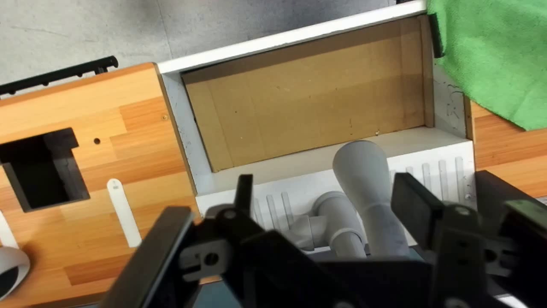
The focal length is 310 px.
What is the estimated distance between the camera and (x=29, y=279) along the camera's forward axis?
415 millimetres

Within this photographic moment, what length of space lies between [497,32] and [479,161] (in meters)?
0.14

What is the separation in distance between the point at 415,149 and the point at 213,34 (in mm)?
691

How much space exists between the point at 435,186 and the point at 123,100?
1.221 ft

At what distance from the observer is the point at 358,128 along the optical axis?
0.46 m

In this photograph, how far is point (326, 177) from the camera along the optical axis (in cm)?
37.1

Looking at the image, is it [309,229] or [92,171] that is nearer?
[309,229]

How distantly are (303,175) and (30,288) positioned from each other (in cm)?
39.4

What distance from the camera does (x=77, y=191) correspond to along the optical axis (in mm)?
399

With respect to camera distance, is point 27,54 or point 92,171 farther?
point 27,54

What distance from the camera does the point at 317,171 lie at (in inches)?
14.67

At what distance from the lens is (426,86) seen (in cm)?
42.4

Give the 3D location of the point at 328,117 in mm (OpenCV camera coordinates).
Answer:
(79, -52, 448)

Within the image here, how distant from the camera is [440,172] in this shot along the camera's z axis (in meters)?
0.36

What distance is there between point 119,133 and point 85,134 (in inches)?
1.55

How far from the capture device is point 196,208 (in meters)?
0.38

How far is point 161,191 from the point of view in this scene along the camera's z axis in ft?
1.24

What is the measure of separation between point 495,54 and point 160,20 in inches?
32.12

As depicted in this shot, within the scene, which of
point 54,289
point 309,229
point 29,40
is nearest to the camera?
point 309,229

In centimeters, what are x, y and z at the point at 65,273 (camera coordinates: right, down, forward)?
(-27.2, 15.6, 41.2)

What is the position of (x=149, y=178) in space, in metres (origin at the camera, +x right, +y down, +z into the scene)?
(-0.148, 0.029, 0.375)

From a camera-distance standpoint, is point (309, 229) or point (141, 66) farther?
point (141, 66)

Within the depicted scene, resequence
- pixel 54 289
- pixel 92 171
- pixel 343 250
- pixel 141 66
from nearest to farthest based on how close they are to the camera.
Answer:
pixel 343 250, pixel 141 66, pixel 92 171, pixel 54 289
